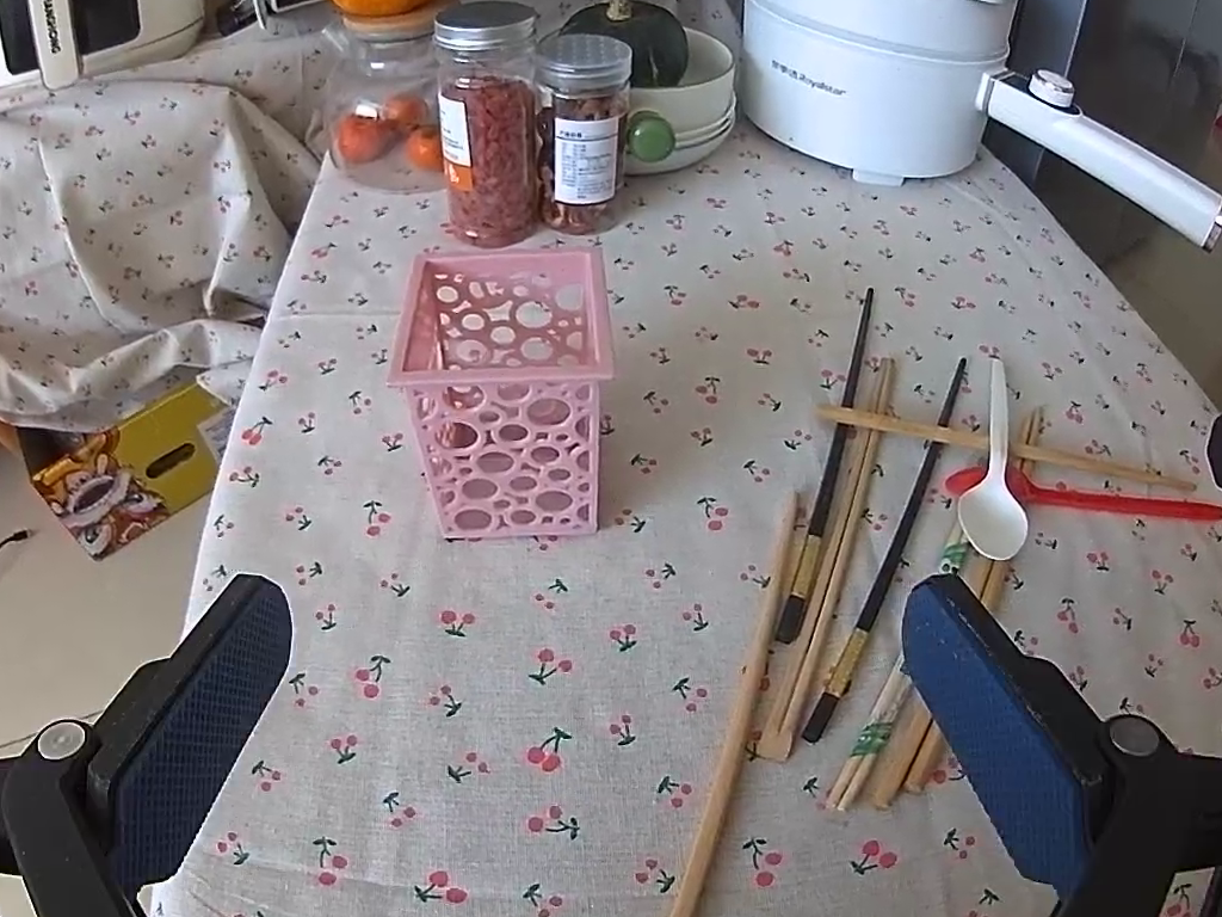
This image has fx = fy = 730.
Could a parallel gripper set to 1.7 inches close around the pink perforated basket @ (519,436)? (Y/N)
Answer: N
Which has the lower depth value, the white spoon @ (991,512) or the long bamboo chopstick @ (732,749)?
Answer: long bamboo chopstick
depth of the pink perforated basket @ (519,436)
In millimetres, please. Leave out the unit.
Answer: 270
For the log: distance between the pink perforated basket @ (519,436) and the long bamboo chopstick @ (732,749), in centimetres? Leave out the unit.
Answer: 14
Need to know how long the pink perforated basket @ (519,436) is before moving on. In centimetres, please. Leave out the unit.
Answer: 12
